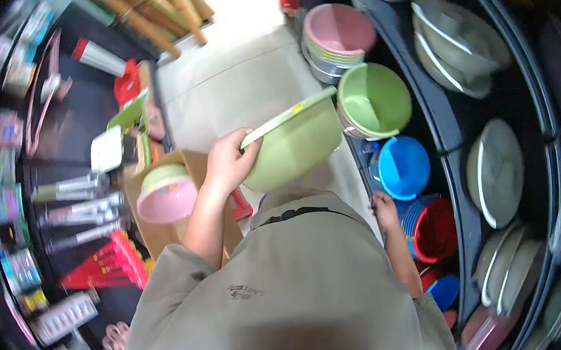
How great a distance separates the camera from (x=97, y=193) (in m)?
0.817

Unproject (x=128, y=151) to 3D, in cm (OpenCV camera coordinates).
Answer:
(-102.6, -15.9, 114.2)

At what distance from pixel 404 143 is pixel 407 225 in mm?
500

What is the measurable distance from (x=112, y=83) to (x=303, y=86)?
72.54 inches

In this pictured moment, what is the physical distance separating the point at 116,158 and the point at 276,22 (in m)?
1.589

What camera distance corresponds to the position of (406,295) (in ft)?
0.741

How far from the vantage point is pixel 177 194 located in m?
0.956

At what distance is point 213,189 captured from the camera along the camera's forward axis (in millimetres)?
333

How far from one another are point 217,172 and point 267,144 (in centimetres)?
10.9

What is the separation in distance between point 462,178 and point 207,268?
74.2 cm

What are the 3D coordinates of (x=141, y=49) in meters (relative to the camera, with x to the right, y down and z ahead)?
(-1.491, -1.330, 1.563)

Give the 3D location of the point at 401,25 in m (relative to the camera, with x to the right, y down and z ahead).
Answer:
(0.385, -0.479, 0.455)

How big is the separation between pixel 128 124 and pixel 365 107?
5.944 feet

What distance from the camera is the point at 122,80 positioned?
1390 mm

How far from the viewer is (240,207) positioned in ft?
4.700

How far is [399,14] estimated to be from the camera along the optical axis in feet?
1.434

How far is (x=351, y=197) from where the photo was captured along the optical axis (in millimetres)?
1397

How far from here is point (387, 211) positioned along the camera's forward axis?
540 millimetres
